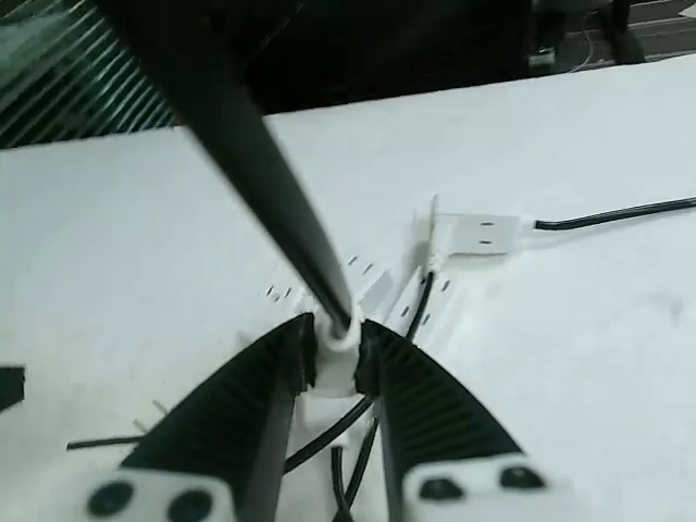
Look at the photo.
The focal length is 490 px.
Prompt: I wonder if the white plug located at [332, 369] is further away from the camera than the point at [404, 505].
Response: Yes

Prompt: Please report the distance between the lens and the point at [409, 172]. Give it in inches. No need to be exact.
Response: Approximately 14 in

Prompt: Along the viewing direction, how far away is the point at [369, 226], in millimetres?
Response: Approximately 323 mm

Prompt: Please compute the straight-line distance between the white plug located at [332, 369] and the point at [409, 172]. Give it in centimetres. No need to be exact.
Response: Approximately 24 cm

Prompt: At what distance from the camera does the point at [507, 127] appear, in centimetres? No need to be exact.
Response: Approximately 35 cm

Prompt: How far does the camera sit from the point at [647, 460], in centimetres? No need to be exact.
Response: Approximately 20 cm

